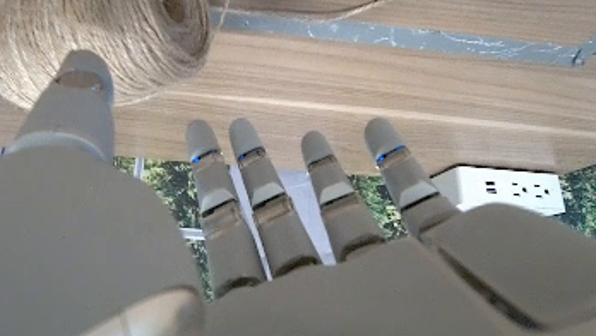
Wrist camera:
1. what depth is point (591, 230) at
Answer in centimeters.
Estimated at 59.9 centimetres.
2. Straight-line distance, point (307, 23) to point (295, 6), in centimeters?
About 1.6 centimetres, straight-line.
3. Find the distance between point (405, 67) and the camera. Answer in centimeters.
The depth is 30.5 centimetres.
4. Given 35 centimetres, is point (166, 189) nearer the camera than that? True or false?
False.
